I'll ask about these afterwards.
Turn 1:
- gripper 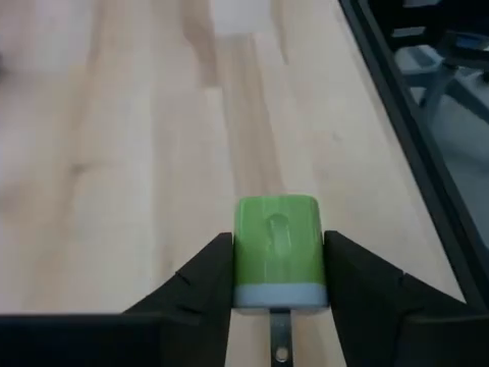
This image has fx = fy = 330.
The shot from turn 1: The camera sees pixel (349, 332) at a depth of 81 mm.
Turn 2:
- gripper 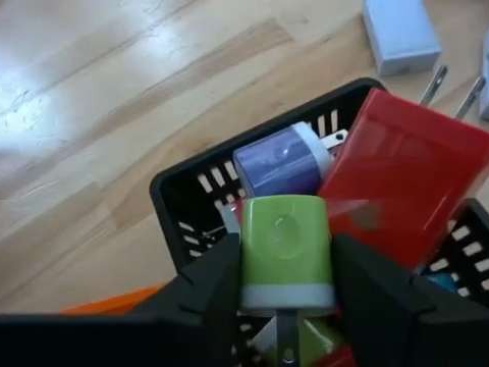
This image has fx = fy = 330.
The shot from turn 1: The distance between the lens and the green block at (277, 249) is 95 mm.
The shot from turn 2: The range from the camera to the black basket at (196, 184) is 150 mm.
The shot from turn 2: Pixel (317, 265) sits 93 mm from the camera.
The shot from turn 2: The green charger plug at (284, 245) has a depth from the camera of 94 mm.
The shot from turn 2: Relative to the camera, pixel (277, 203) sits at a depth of 99 mm.
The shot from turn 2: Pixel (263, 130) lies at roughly 144 mm from the camera.
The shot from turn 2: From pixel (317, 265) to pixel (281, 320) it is 18 mm.
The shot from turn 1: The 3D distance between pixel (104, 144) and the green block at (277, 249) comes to 140 mm.
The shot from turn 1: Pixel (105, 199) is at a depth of 175 mm.
